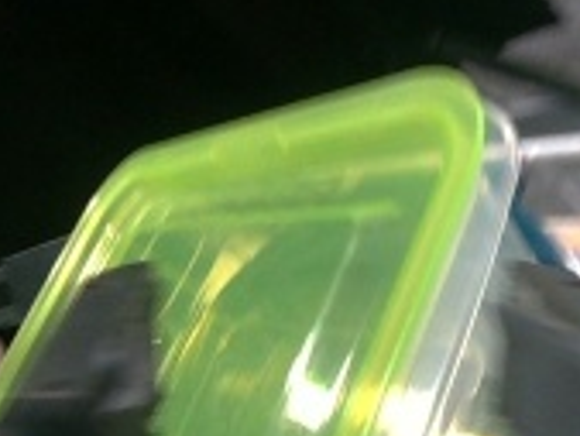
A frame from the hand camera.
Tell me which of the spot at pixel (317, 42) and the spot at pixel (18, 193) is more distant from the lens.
The spot at pixel (317, 42)
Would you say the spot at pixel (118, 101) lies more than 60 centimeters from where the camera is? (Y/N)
Y
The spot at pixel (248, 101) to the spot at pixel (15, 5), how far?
Approx. 45 centimeters
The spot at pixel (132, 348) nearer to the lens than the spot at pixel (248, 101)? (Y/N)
Y
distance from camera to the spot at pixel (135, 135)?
Approx. 132 centimeters
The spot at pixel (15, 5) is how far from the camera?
Approx. 117 centimeters
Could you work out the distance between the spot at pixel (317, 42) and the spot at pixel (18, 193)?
Approx. 64 centimeters
